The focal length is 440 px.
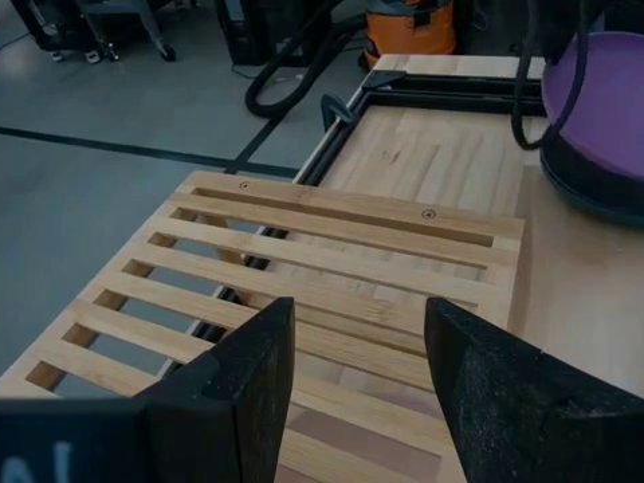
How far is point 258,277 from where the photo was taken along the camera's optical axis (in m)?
0.26

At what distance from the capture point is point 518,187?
52.5cm

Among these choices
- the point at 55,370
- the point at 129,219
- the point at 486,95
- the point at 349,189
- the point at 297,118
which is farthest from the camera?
the point at 297,118

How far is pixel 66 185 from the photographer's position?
2361 mm

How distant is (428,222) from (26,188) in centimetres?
275.0

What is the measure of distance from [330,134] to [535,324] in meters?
0.39

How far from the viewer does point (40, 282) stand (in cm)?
182.6

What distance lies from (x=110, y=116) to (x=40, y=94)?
94.1 centimetres

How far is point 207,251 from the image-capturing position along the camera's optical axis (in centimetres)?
29.9

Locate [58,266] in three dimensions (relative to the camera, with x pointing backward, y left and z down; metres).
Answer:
(-1.885, 1.144, 0.108)

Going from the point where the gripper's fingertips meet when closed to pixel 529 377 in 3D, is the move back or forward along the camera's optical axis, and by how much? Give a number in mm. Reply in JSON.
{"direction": "back", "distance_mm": 44}

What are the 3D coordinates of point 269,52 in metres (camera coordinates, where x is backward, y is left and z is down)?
(-3.080, 0.374, -1.333)

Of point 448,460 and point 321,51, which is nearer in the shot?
point 448,460

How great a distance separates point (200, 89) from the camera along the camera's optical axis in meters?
3.01

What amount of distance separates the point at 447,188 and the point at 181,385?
1.707ft

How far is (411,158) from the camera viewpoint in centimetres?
59.7

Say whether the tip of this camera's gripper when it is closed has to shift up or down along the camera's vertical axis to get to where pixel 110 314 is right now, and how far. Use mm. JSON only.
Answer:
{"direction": "down", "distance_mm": 24}

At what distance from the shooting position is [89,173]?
94.62 inches

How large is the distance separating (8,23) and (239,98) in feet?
11.18

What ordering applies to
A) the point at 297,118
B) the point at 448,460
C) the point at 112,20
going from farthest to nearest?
the point at 112,20 → the point at 297,118 → the point at 448,460

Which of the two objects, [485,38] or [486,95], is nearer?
[486,95]

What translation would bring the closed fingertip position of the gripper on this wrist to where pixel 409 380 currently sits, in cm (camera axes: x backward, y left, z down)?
(-9.3, -3.0, 4.5)

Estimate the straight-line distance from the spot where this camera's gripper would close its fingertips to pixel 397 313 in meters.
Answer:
0.12

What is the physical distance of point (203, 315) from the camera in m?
0.25

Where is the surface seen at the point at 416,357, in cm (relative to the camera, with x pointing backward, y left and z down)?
(-21.0, -4.6, 5.6)

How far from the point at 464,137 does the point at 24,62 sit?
470.8cm

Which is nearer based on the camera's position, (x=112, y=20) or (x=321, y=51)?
(x=321, y=51)
